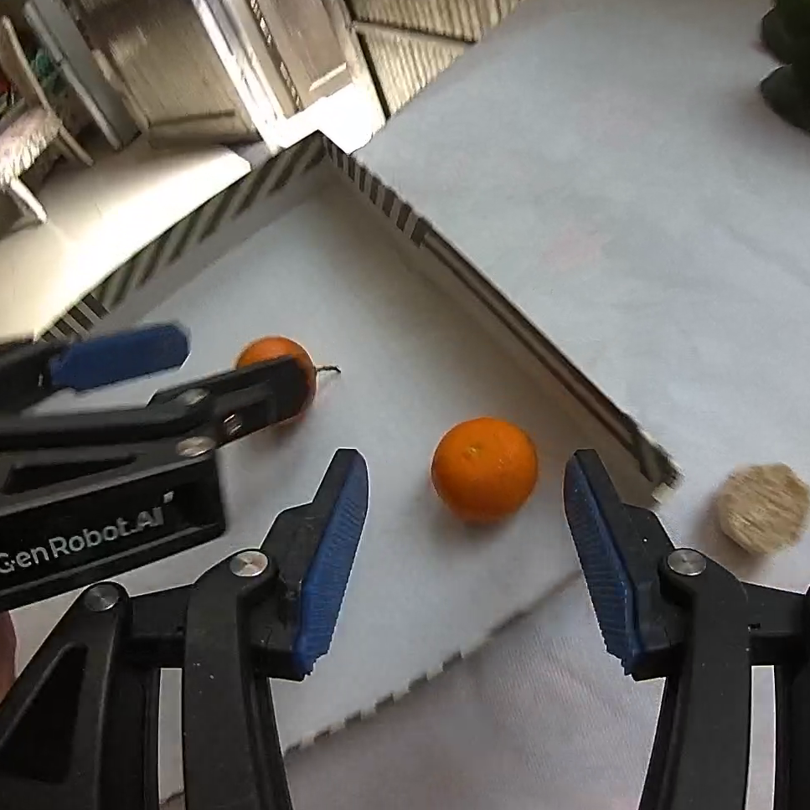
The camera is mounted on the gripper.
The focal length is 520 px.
Against the smaller orange near [483, 470], is the tray near [316, 255] positioned right or left in this shot?
Left

quick depth q: does the smaller orange near [483, 470] need to go farther from the cam or closer to the cam to get to the tray near [316, 255]?
Farther

Does the smaller orange near [483, 470] have a width below 0.5 in?
No

The smaller orange near [483, 470] doesn't move. Which direction in the frame, up or down, does the tray near [316, 255] have to travel to reach it?
Down

